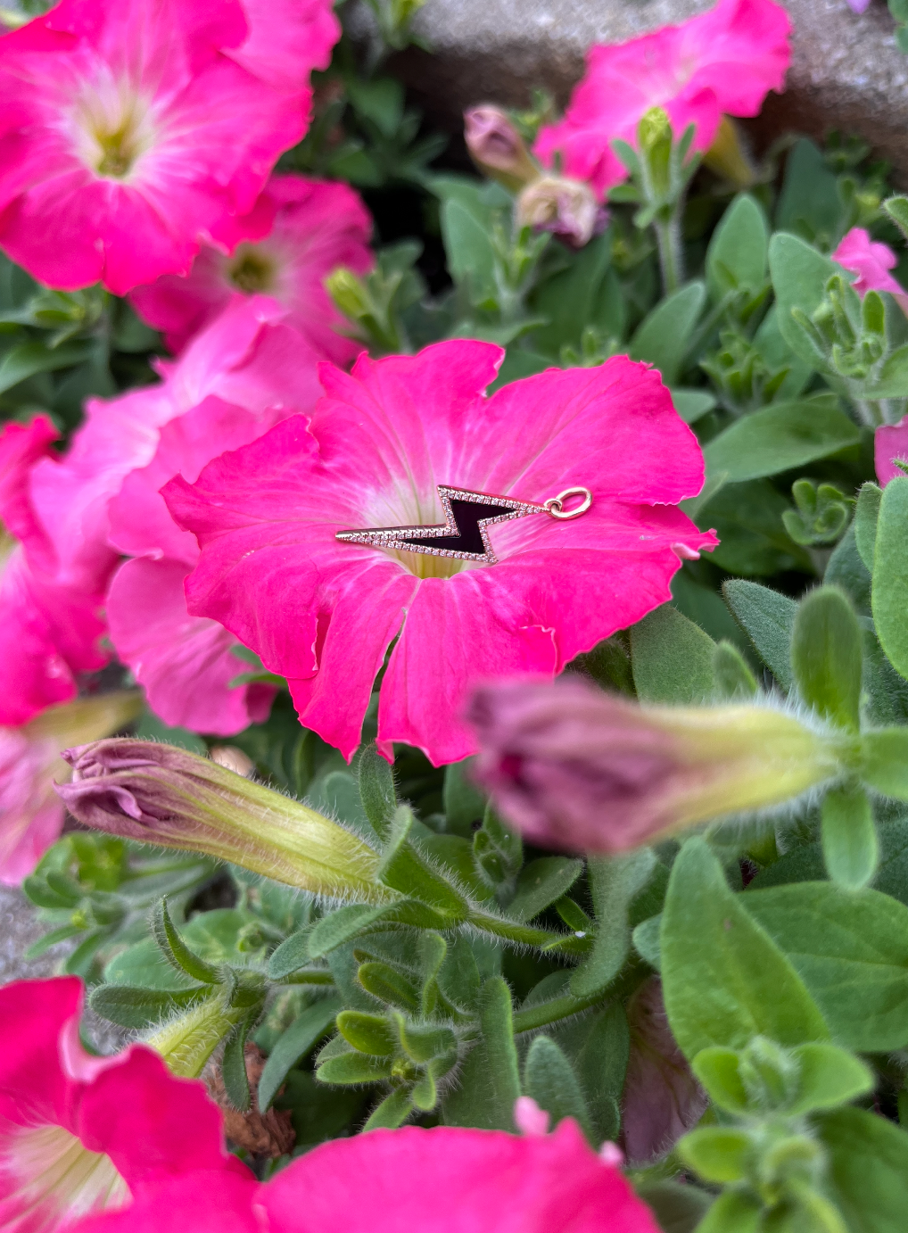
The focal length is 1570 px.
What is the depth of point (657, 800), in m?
0.161
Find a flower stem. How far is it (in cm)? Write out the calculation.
Pixel: (671, 251)
Edge pixels: (672, 291), (675, 206)
Span in the image = √((675 - 672)² + (291 - 206)²) = 85 px
Real span ≈ 1.6 cm
Depth = focal length · real span / span in the image = 1570 · 1.6 / 85 = 29.6 cm
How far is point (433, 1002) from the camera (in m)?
0.208
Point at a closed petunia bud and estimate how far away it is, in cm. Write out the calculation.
Pixel: (635, 765)
Edge pixels: (480, 761), (842, 768)
Span in the image = √((842 - 480)² + (768 - 761)²) = 362 px
Real span ≈ 3.7 cm
Depth = focal length · real span / span in the image = 1570 · 3.7 / 362 = 16.0 cm
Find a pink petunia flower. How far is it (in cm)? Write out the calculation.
Pixel: (419, 592)
Edge pixels: (190, 610), (700, 455)
Span in the image = √((700 - 190)² + (610 - 455)²) = 533 px
Real span ≈ 7.5 cm
Depth = focal length · real span / span in the image = 1570 · 7.5 / 533 = 22.1 cm
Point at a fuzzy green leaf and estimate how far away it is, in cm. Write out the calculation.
Pixel: (724, 964)
Edge pixels: (675, 861), (781, 1043)
Span in the image = √((781 - 675)² + (1043 - 861)²) = 211 px
Real span ≈ 2.5 cm
Depth = focal length · real span / span in the image = 1570 · 2.5 / 211 = 18.6 cm
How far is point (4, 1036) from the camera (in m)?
0.193
